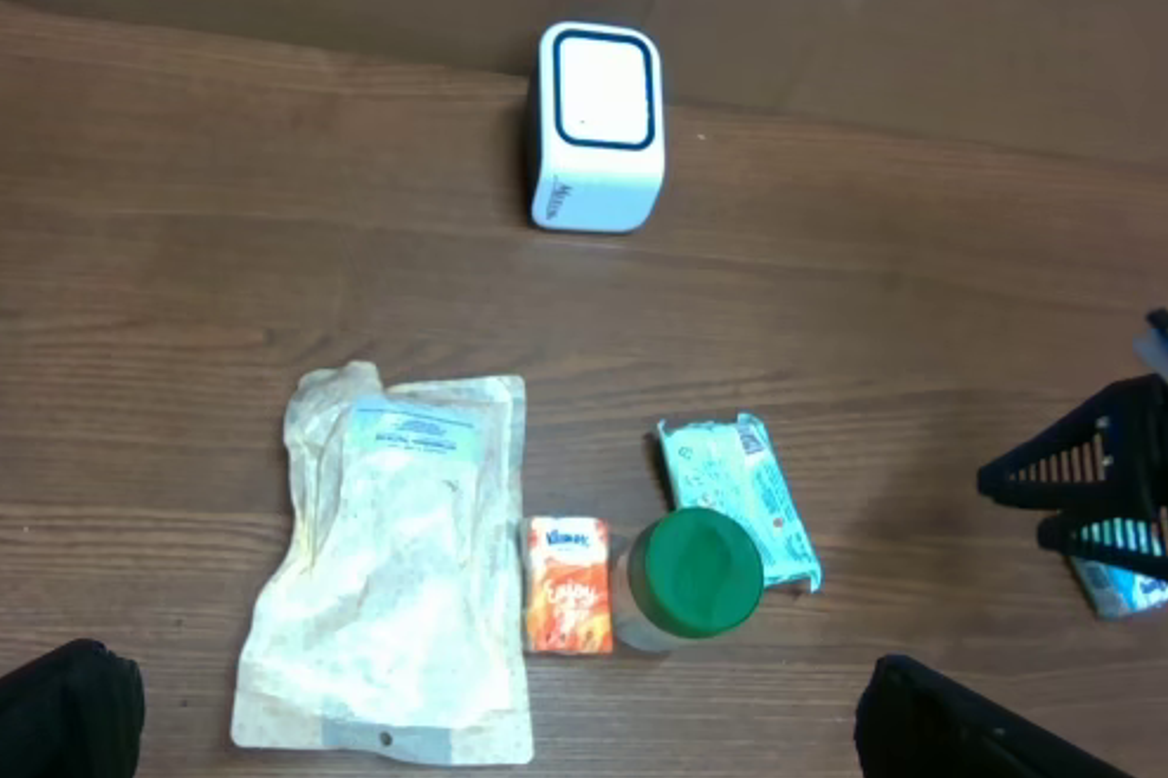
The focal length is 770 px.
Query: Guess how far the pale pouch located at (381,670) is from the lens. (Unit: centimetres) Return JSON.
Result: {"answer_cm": 40.3}
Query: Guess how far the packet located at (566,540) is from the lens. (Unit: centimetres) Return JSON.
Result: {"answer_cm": 44.1}
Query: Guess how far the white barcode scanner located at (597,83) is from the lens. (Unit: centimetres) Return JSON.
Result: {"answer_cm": 52.8}
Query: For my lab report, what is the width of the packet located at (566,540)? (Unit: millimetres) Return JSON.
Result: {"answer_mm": 47}
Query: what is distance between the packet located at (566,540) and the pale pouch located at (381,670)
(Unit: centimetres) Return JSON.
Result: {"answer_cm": 12.4}
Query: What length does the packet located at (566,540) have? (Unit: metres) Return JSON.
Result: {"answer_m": 0.075}
